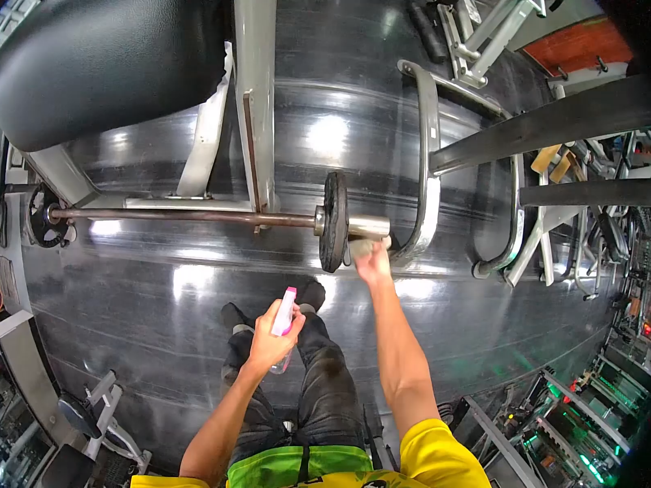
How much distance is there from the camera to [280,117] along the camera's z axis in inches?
38.49

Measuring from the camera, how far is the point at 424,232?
938 mm

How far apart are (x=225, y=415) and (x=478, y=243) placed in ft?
4.614

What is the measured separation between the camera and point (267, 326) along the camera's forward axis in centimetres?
38.8

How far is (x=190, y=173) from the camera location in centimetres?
81.5

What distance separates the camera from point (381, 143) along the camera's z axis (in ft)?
3.479

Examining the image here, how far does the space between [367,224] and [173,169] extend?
3.118 ft

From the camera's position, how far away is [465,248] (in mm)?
1231

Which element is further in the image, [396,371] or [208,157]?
[208,157]

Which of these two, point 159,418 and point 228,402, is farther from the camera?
point 159,418

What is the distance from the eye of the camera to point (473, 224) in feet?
3.955

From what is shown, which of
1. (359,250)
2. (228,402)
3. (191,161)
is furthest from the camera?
(191,161)

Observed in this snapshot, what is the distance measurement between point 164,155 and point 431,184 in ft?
3.905

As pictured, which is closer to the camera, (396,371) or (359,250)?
(396,371)

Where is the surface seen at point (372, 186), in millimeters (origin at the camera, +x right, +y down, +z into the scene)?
(212, -254, 1086)

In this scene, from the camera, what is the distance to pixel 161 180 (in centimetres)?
98.1

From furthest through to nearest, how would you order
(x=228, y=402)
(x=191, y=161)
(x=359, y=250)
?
1. (x=191, y=161)
2. (x=359, y=250)
3. (x=228, y=402)

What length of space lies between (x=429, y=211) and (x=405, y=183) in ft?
0.832

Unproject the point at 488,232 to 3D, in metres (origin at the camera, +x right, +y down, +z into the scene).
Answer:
(0.944, -0.074, 1.213)

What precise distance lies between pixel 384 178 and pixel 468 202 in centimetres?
52.1

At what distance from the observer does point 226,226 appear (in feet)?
3.449

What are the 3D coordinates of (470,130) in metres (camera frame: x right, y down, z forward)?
(0.790, -0.605, 1.071)

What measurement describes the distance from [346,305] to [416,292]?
369 mm
